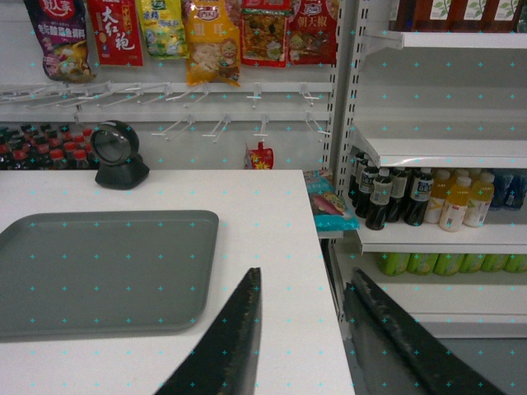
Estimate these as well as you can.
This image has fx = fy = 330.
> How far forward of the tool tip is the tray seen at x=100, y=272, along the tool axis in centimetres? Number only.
27.3
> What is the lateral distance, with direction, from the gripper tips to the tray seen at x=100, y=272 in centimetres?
left by 25.3
